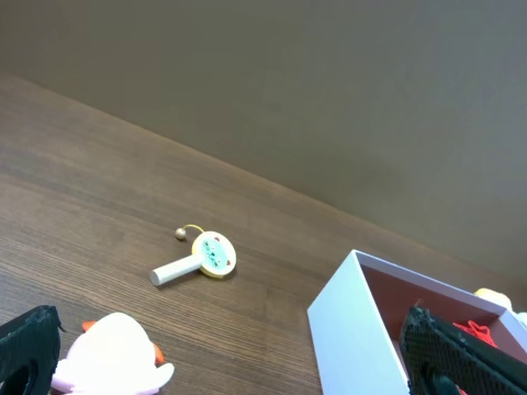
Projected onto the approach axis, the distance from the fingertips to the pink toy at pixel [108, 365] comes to 3 inches.
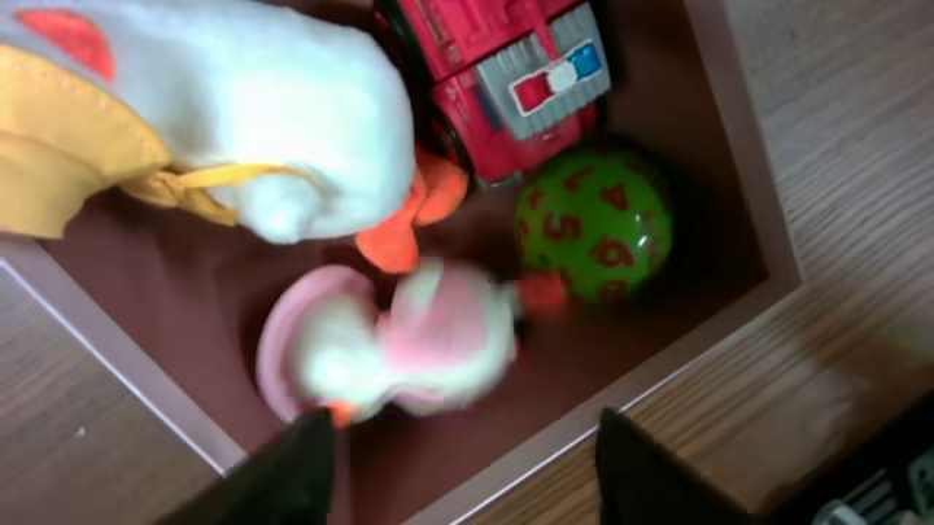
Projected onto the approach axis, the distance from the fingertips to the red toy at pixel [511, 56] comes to 3 inches.
